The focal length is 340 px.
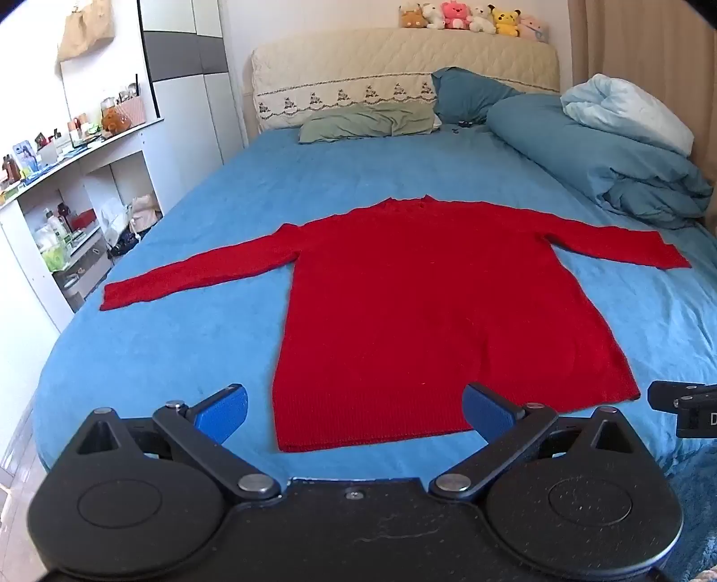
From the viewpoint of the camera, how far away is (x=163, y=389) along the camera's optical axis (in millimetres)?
366

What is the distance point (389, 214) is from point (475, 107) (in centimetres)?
120.0

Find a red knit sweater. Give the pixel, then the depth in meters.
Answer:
[430,304], 0.428 meters

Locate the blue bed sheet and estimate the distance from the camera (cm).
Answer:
[187, 340], 43.3 cm

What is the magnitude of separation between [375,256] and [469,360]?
254 mm

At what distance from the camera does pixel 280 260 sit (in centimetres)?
55.6

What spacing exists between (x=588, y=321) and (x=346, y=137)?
1246mm

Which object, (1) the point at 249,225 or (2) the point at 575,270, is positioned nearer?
(2) the point at 575,270

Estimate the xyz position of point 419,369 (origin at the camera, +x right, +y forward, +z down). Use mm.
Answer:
(68, 349, 62)

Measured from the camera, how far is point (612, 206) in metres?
0.618

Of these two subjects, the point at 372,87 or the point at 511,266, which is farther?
the point at 372,87

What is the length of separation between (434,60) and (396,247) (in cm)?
151.4

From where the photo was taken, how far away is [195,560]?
0.038 m

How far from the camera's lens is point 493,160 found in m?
0.927

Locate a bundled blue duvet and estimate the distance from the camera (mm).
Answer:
[600,152], 598 mm

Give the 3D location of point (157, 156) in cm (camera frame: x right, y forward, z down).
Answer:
(-71.6, 94.6, -56.2)

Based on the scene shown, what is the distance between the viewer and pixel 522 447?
7.0cm

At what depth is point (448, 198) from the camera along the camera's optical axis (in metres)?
0.711

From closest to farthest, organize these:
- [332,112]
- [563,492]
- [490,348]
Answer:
[563,492] < [490,348] < [332,112]

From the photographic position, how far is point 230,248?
2.040 feet
